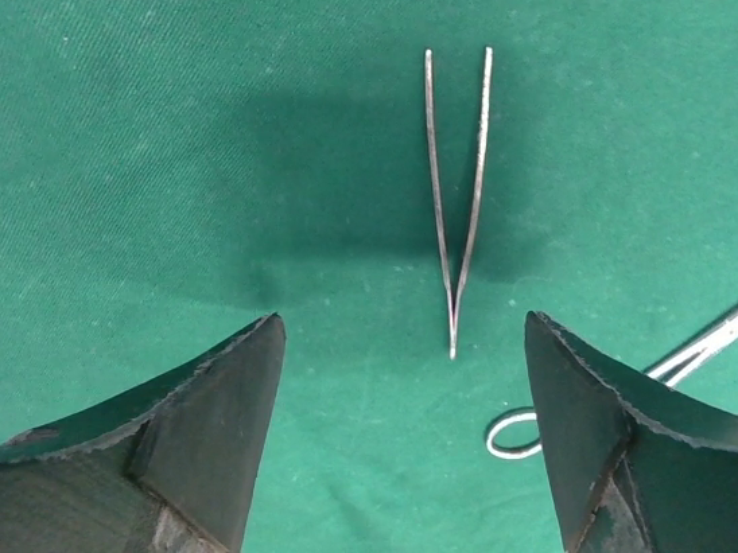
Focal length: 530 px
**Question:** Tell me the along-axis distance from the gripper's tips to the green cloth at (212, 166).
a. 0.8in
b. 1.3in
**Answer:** a

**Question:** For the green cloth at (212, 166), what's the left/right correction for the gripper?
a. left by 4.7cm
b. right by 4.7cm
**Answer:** a

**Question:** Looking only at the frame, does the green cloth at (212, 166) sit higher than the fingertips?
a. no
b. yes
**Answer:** b

